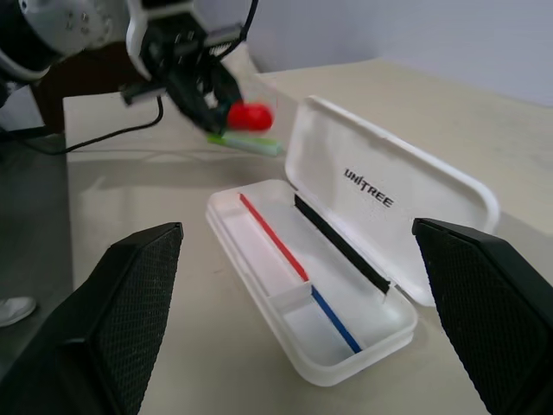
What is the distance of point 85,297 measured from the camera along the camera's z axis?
0.06m

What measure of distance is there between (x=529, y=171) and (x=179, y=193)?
0.42 meters

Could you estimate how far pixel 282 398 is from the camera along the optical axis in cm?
19.1

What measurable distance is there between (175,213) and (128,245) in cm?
26.4

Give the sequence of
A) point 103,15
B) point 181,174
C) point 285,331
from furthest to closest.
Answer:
point 181,174, point 103,15, point 285,331

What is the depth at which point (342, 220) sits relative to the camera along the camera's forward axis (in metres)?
0.29

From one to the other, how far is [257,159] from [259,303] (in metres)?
0.22

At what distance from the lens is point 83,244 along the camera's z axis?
29.3 centimetres

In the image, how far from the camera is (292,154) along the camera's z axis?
0.34 meters

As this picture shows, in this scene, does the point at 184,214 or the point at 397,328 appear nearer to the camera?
the point at 397,328

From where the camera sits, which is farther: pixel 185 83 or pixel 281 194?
pixel 281 194

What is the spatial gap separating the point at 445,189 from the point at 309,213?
0.13 metres

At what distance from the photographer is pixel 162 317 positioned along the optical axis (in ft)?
0.27

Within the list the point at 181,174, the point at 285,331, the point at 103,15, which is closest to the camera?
the point at 285,331

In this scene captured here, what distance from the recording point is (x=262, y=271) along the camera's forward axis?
26.6cm

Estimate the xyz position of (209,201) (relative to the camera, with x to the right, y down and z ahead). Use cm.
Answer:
(-6.1, -0.5, 32.3)

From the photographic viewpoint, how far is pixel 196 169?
1.328 ft

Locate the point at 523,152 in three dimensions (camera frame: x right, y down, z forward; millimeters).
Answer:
(335, -72, 455)

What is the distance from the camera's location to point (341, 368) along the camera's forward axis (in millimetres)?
197

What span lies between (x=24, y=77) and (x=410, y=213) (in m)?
0.35

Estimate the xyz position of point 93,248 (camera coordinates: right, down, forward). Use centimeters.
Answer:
(-15.5, 3.7, 28.9)

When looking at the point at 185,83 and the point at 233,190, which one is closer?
the point at 185,83

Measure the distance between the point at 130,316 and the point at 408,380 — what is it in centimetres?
19.0
